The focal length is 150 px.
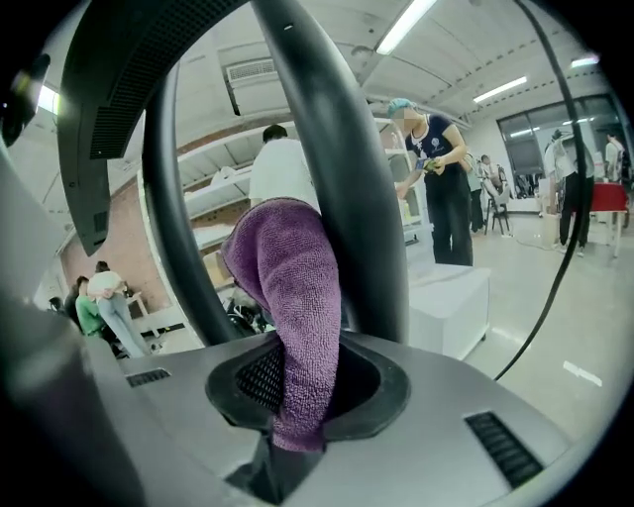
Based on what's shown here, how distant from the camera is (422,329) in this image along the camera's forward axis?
0.54 metres

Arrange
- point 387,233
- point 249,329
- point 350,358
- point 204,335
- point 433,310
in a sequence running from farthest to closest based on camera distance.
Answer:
point 249,329
point 433,310
point 204,335
point 387,233
point 350,358

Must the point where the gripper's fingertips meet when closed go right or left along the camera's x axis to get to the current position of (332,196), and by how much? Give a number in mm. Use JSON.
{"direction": "right", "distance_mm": 20}

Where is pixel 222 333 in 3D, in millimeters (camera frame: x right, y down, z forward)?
(-119, 104, 166)

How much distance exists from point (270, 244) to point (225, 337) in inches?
6.37

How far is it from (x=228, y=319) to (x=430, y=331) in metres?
0.72

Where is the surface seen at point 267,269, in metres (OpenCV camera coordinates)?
(-0.031, 0.011, 0.098)

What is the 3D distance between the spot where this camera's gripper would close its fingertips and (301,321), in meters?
0.03

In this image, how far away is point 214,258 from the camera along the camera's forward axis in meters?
1.09

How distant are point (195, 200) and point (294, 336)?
1.68 m

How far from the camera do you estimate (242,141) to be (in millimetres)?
1186

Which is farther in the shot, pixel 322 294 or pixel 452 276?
pixel 452 276

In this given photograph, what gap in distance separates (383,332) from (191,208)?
1.96 metres

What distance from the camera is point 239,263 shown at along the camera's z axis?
10.4 centimetres

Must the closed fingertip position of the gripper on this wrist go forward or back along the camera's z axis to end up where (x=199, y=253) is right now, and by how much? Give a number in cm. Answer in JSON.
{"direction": "forward", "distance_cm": 5.6}

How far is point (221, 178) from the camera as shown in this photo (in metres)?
1.17

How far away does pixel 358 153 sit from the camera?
0.09 metres

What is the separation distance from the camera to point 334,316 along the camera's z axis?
84 millimetres

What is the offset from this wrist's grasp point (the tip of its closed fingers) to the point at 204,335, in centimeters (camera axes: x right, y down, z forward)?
(-13.6, 5.4, 5.1)

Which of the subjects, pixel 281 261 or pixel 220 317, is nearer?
pixel 281 261

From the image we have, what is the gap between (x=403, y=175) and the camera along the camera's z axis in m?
1.70

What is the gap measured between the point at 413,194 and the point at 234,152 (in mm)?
2153

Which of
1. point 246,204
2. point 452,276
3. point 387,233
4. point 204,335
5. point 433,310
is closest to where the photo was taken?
point 387,233

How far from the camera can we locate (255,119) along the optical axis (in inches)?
64.20

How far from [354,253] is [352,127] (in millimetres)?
86

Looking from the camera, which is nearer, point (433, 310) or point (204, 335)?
point (204, 335)

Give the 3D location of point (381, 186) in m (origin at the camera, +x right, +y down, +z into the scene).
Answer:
(0.046, -0.045, 0.091)
